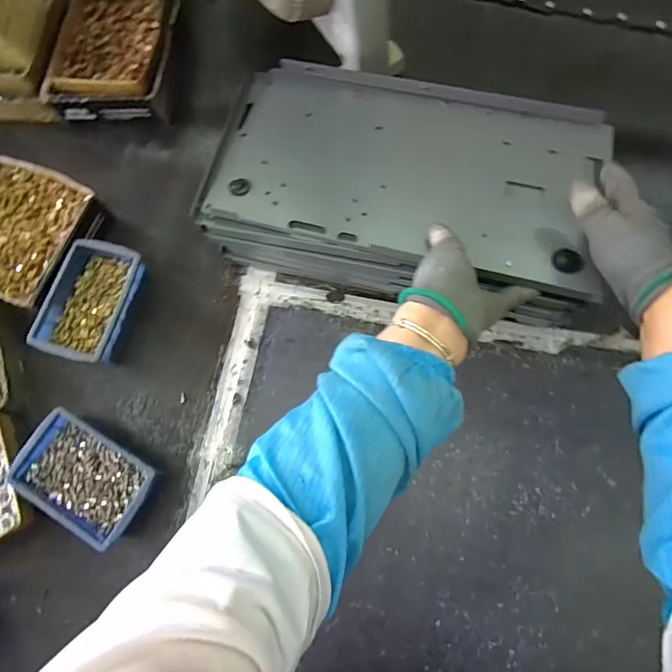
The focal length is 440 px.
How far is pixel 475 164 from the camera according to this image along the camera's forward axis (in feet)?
1.62

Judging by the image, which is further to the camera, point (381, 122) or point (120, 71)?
point (120, 71)

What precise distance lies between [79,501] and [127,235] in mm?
351

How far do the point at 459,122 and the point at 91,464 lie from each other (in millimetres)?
580

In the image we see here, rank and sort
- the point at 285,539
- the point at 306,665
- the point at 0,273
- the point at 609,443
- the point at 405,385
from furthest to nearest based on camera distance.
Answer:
the point at 0,273, the point at 609,443, the point at 306,665, the point at 405,385, the point at 285,539

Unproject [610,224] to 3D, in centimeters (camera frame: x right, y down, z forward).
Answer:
(24.4, -10.0, 39.7)

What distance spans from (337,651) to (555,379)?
0.39 metres

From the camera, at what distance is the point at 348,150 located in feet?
1.65

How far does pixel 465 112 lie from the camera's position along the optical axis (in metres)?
0.53

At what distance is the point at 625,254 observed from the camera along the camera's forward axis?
388 mm

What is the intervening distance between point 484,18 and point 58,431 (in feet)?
2.76

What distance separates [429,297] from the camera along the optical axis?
14.24 inches

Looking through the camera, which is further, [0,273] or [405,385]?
[0,273]

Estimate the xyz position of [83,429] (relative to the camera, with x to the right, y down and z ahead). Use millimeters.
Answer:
(-289, 106, 490)

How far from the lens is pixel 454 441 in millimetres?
508

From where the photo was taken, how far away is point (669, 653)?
0.901ft

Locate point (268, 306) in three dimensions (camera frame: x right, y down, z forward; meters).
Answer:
(-0.088, -0.039, 0.562)

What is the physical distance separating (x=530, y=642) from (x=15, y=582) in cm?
56.2

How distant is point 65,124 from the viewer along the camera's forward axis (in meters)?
0.64

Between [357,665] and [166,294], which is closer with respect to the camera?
[357,665]

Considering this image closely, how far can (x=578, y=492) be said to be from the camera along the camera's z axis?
49.5cm

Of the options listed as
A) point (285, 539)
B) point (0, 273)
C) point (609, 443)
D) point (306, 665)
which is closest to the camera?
point (285, 539)

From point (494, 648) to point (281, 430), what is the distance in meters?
0.35
